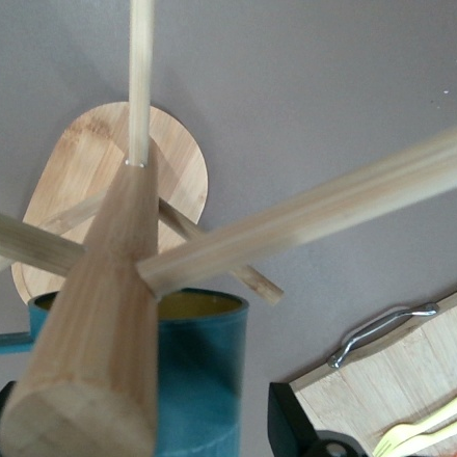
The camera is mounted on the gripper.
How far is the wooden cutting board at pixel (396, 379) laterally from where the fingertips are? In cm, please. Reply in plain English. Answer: 24.0 centimetres right, approximately.
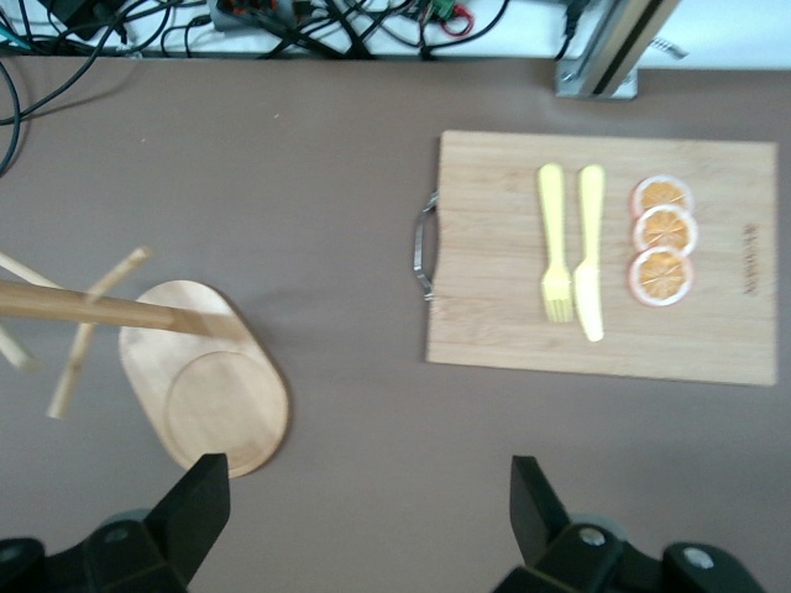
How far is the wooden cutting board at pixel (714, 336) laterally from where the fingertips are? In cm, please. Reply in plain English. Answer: 31.1 centimetres right, approximately.
